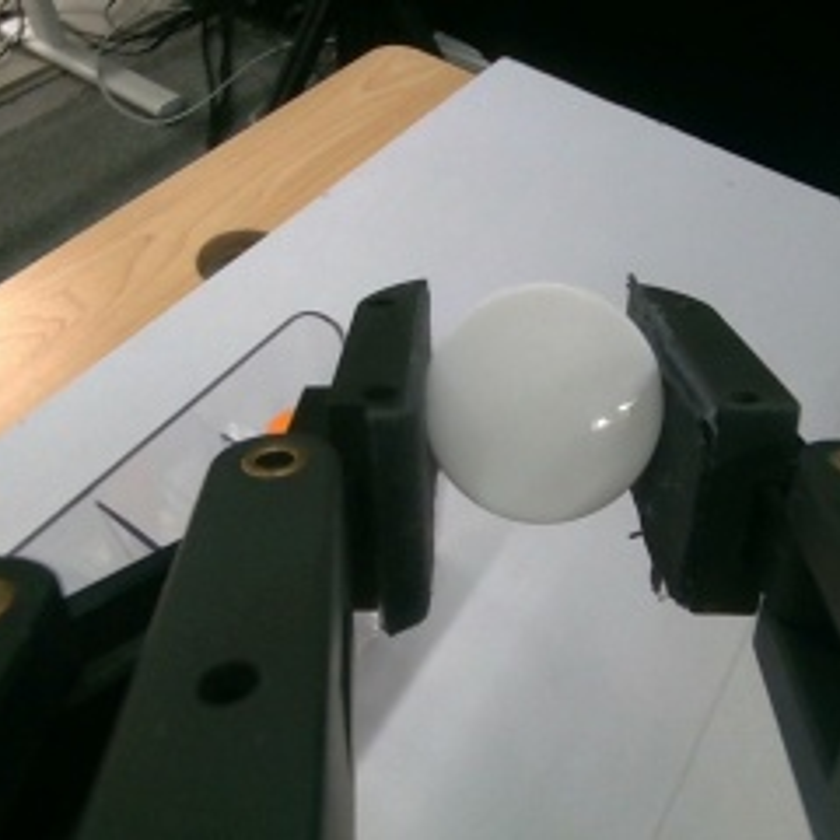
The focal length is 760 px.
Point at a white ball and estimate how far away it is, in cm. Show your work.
Pixel: (544, 376)
Opposite edges: (546, 285), (546, 523)
Size in the image = 523 - 285 = 238 px
Real size ≈ 3.0 cm
Distance from the camera = focal length × real size / size in the image = 760 × 3.0 / 238 = 9.6 cm
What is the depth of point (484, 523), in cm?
31.5
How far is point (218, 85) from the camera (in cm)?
170.7
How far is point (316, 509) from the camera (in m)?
0.07
